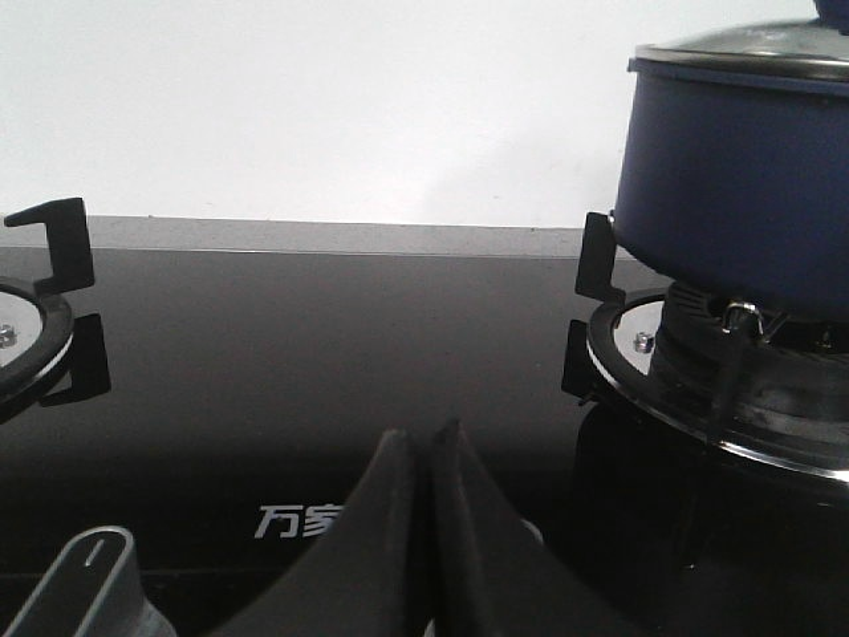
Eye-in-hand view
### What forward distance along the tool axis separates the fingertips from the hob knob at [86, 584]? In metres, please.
Still 0.020 metres.

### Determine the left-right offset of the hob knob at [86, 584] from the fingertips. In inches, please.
My estimate is 3.0 inches to the left.

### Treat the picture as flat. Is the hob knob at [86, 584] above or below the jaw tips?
In the picture, the hob knob at [86, 584] is below the jaw tips.

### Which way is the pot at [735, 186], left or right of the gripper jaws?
Going by the photo, right.

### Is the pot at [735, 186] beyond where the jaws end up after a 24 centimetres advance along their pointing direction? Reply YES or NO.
NO

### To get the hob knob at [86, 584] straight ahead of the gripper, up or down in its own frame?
It's down in the gripper's frame.

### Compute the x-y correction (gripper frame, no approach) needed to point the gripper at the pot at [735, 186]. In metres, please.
Go 0.118 metres to the right and 0.023 metres up.

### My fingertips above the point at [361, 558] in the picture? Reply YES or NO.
YES.

